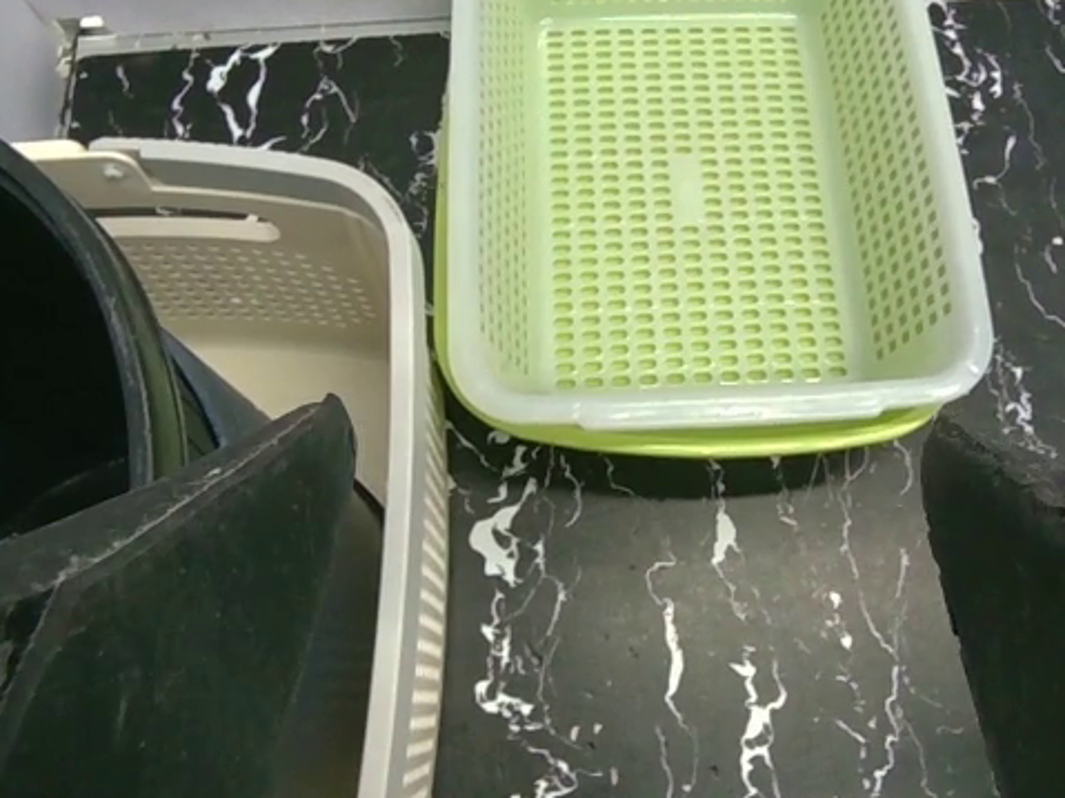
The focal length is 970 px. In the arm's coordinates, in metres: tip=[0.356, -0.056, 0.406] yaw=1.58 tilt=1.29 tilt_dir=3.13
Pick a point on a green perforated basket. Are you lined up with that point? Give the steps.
Green perforated basket: at (712, 270)
Where the gripper would land, going straight down: (591, 636)
Offset right in the picture ≈ 0.067 m
Offset up in the picture ≈ 0.210 m
Picture right, in the arm's axes = (cos(yaw), sin(yaw)) = (cos(1.58), sin(1.58)) = (-0.009, 1.000)
Picture up, in the arm's axes = (-sin(yaw), cos(yaw)) = (-1.000, -0.009)
Move = offset right × picture right + offset up × picture up = 0.067 × (-0.009, 1.000) + 0.210 × (-1.000, -0.009) = (-0.211, 0.065) m
Goal = tip + move = (0.356, -0.056) + (-0.211, 0.065) = (0.145, 0.009) m
Distance to move = √((-0.211)² + 0.065²) = 0.221 m
Lined up (within 0.02 m)? 0.221 ≥ 0.02, so no
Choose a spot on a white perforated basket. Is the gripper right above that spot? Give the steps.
White perforated basket: at (285, 290)
Where the gripper would land, going straight down: (591, 636)
Offset right in the picture ≈ -0.165 m
Offset up in the picture ≈ 0.163 m
Picture right, in the arm's axes = (cos(yaw), sin(yaw)) = (cos(1.58), sin(1.58)) = (-0.009, 1.000)
Picture up, in the arm's axes = (-sin(yaw), cos(yaw)) = (-1.000, -0.009)
Move = offset right × picture right + offset up × picture up = -0.165 × (-0.009, 1.000) + 0.163 × (-1.000, -0.009) = (-0.162, -0.166) m
Goal = tip + move = (0.356, -0.056) + (-0.162, -0.166) = (0.194, -0.222) m
Distance to move = √((-0.162)² + (-0.166)²) = 0.232 m
Lined up (within 0.02 m)? 0.232 ≥ 0.02, so no
